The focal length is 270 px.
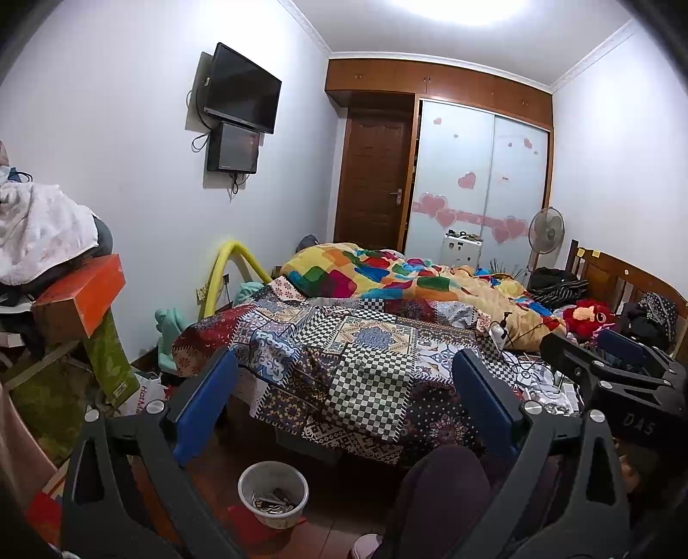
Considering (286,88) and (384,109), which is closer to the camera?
(286,88)

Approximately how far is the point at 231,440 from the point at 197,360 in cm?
37.6

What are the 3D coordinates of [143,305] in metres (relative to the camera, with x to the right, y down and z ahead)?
(-0.973, 0.138, 1.001)

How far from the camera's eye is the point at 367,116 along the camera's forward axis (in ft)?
9.614

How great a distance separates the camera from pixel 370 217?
10.845 ft

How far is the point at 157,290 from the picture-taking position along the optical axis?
1.080 meters

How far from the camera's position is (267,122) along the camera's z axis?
59.61 inches

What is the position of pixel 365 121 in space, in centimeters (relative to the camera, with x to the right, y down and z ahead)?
(26.2, -200.6, 296.1)

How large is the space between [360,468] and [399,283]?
79.8 centimetres

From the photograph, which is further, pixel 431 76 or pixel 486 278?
pixel 431 76

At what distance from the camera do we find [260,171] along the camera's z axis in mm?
1757

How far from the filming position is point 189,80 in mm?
875

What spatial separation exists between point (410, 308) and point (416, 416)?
20.16 inches

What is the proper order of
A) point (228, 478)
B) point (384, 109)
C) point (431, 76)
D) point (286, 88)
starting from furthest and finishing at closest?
point (384, 109)
point (431, 76)
point (286, 88)
point (228, 478)

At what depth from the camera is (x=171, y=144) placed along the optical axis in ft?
3.126

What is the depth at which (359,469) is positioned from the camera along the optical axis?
75.8 centimetres

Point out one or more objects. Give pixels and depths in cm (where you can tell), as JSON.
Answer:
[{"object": "piled boxes", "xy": [81, 296]}, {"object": "bed", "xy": [366, 344], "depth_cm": 74.5}, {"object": "small white trash bin", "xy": [274, 494], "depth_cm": 59.5}]

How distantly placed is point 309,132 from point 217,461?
266.4cm
